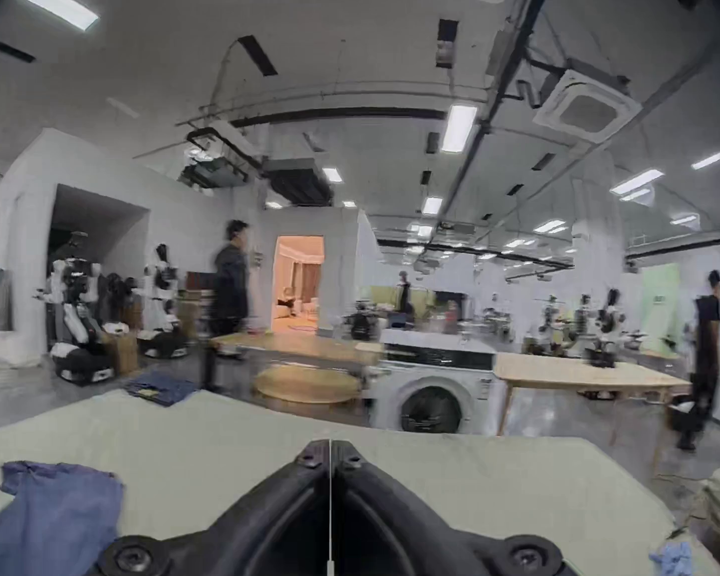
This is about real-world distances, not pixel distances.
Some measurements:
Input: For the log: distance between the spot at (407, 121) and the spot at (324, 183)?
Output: 2.50 m
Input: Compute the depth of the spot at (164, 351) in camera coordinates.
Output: 2.96 m
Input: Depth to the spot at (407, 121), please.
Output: 5.92 m
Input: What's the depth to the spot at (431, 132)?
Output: 6.28 m
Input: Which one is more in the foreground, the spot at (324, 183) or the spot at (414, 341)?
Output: the spot at (414, 341)
